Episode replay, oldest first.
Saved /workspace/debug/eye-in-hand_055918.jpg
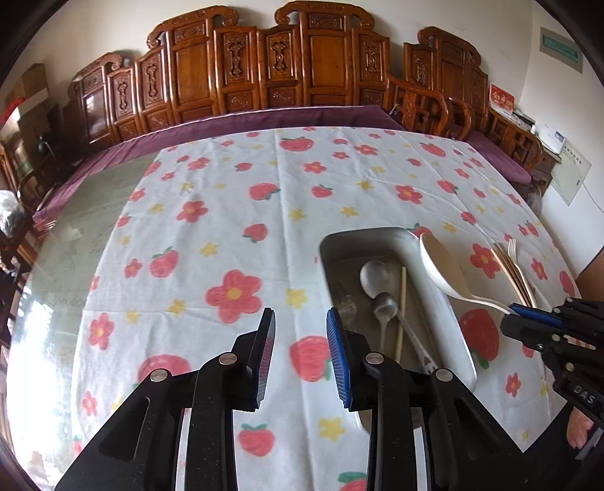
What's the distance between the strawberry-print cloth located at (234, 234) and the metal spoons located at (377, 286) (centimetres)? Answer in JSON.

{"answer_cm": 20.6}

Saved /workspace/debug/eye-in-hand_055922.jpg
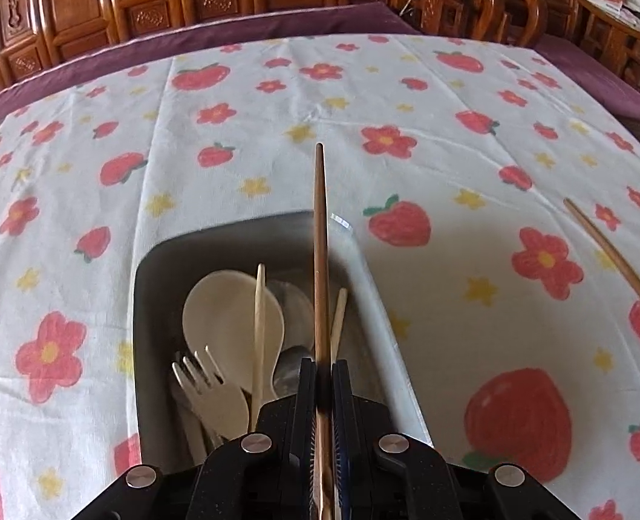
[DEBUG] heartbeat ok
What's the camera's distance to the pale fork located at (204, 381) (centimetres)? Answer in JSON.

{"answer_cm": 16.2}

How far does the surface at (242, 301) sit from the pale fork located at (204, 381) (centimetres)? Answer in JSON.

{"answer_cm": 5.1}

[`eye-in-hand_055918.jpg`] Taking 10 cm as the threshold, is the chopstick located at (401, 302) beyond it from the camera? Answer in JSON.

{"answer": true}

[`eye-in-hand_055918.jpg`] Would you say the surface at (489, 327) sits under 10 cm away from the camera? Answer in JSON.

{"answer": false}

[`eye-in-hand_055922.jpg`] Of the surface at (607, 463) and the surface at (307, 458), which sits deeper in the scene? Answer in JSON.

{"answer": "surface at (607, 463)"}

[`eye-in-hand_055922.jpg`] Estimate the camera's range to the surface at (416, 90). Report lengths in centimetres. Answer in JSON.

{"answer_cm": 41.2}

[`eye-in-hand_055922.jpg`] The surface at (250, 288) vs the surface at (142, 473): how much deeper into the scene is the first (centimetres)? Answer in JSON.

{"answer_cm": 13.7}

